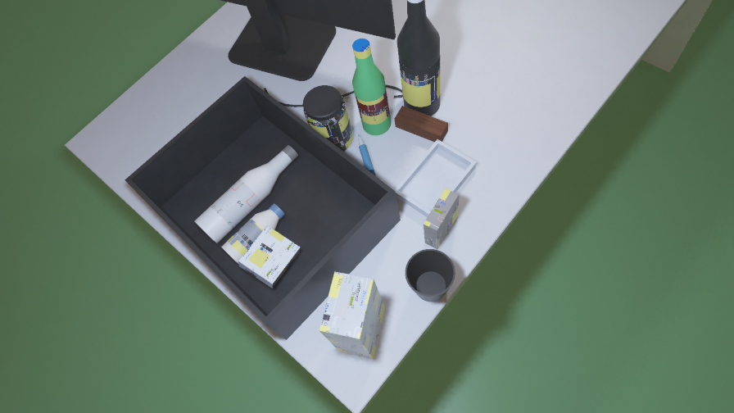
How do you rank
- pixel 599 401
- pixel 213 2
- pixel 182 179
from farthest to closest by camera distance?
1. pixel 213 2
2. pixel 599 401
3. pixel 182 179

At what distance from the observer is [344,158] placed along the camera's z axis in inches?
36.36

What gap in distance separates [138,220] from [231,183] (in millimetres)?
881

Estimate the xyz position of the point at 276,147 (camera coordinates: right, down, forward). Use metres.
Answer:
(-0.188, -0.122, 1.093)

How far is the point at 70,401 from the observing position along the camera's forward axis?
5.079 ft

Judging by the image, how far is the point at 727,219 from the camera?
152.6 centimetres

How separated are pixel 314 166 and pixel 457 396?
0.77m

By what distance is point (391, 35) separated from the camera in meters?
1.03

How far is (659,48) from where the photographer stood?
1.72 m

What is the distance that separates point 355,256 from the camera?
36.43 inches

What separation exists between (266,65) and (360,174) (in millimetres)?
428

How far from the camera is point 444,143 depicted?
3.359ft

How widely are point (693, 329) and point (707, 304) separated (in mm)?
86

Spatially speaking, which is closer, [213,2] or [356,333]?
[356,333]

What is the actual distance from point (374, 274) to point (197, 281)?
0.91m

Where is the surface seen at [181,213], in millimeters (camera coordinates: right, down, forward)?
(-373, 14, 1055)

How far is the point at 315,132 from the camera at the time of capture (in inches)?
37.56

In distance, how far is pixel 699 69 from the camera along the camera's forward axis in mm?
1753

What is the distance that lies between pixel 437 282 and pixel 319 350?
23.6 centimetres

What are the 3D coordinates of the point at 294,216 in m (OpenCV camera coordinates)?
(-0.140, 0.020, 1.018)

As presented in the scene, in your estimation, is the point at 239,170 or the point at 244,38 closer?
the point at 239,170

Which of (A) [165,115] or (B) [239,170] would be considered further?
(A) [165,115]

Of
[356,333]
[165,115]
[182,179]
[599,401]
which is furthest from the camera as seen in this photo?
[599,401]
